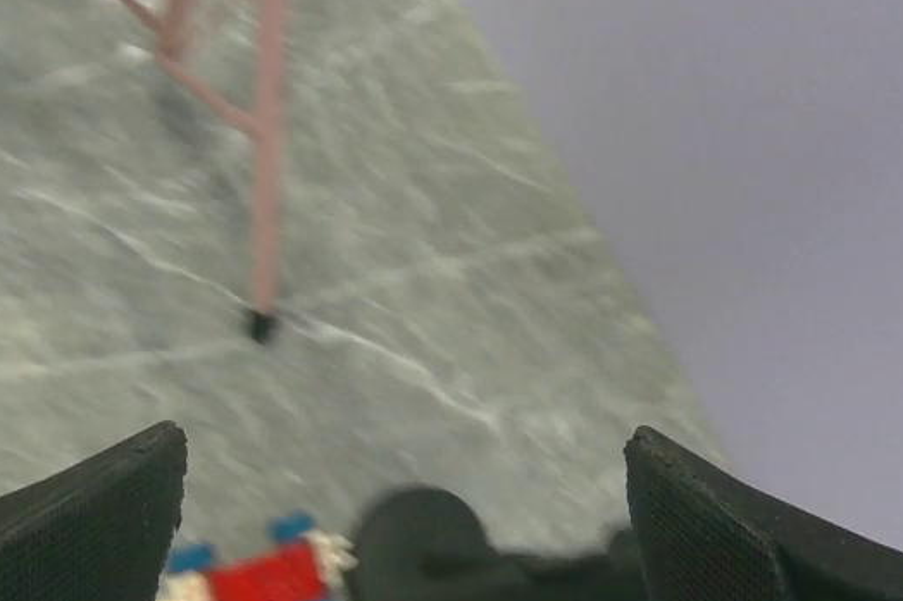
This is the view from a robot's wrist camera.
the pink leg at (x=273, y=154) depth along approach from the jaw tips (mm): 258
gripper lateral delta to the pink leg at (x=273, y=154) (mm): 80 to the left
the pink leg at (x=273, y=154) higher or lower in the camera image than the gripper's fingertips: higher
